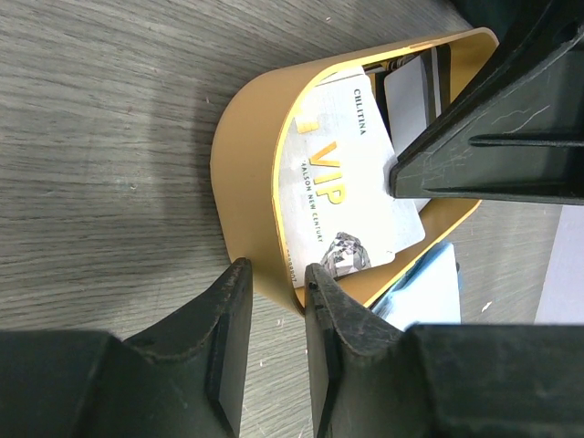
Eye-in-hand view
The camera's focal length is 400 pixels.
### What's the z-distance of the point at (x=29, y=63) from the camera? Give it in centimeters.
10.5 cm

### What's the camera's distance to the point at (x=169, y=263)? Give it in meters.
0.148 m

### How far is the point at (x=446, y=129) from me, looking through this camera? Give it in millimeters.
158 mm

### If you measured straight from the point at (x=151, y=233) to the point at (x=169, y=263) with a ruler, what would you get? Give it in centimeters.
1.5 cm

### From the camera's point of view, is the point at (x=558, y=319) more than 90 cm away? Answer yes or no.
no

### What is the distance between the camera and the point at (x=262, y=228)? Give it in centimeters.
13.0 cm

